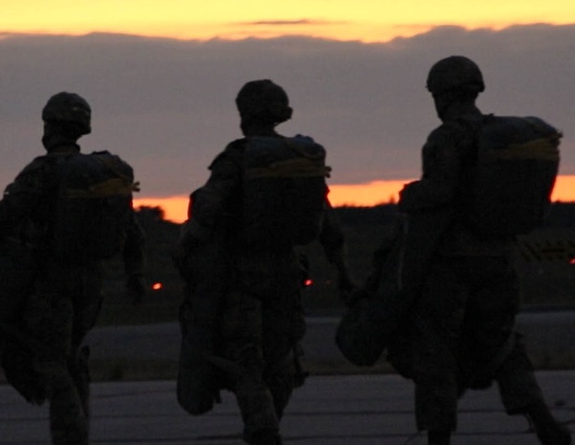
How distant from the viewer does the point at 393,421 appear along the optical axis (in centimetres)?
2675

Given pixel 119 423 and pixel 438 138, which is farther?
pixel 119 423

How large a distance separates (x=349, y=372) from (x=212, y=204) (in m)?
22.3

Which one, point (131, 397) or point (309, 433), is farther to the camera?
point (131, 397)

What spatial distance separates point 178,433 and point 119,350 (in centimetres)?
3922

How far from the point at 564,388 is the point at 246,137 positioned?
12093mm

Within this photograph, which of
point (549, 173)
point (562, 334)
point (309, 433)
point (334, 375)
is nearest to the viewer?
point (549, 173)

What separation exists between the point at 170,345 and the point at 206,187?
4761 cm

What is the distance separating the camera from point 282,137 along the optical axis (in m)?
19.9

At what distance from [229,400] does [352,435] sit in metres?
7.67

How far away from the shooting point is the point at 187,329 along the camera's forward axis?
67.2 ft

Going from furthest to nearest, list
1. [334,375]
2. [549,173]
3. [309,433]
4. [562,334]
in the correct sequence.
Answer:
[562,334] → [334,375] → [309,433] → [549,173]

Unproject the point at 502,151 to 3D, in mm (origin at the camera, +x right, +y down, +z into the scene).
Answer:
(988, -328, 18293)

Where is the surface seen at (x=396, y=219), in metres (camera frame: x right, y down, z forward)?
(0.52, -0.02, 19.10)

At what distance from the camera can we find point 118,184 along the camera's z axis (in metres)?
20.7

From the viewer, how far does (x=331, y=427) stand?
85.9 ft

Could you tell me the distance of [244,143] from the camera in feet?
66.1

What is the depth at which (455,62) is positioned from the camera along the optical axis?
19.2 metres

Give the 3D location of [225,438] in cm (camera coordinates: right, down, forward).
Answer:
(-39, 137, 2515)

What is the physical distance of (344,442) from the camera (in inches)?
938

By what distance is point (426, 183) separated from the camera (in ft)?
61.0

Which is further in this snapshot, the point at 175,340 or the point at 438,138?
the point at 175,340

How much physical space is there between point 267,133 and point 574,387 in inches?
473
